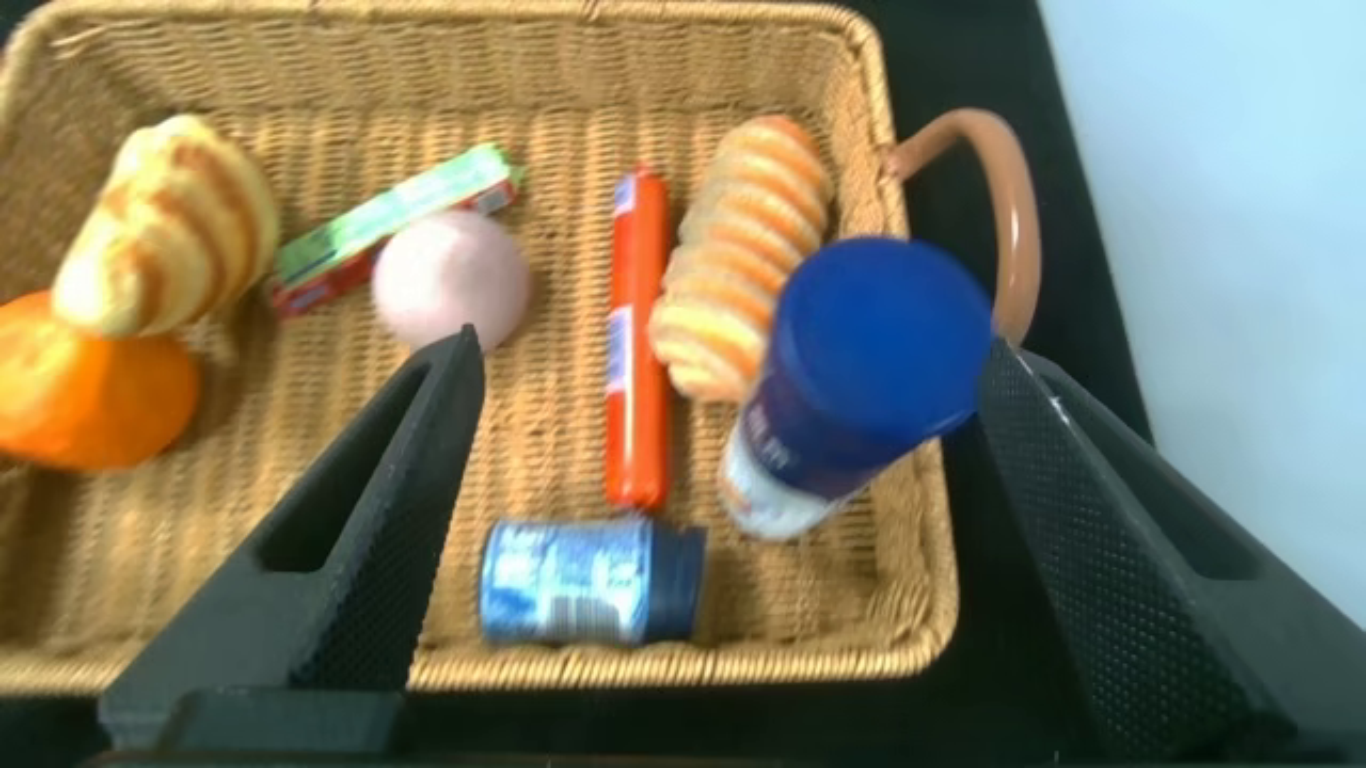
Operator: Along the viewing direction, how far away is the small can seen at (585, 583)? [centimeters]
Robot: About 25.5 centimeters from the camera.
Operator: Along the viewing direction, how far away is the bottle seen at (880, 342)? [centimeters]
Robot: About 15.5 centimeters from the camera.
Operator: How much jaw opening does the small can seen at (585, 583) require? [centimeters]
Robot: Just about 4.3 centimeters.
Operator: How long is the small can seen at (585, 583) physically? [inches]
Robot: It's 3.2 inches long.
